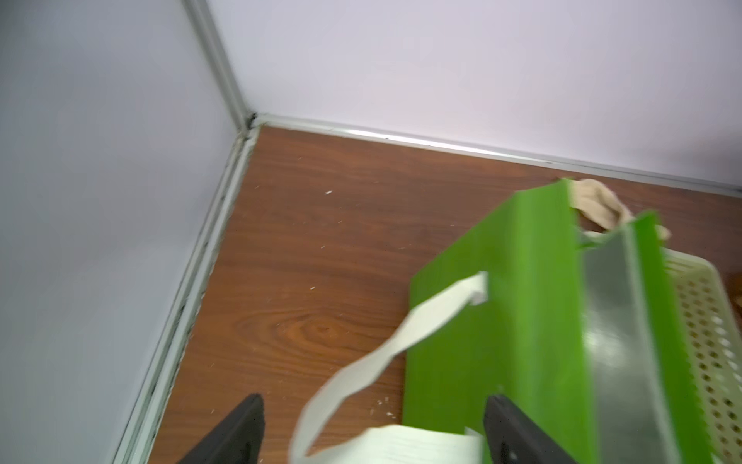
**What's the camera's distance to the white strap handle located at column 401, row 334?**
Estimated at 15.8 centimeters.

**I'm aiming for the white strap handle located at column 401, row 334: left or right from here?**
Right, no doubt.

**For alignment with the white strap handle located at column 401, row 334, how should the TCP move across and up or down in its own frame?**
Move the gripper 1.9 centimeters right and 2.5 centimeters down.

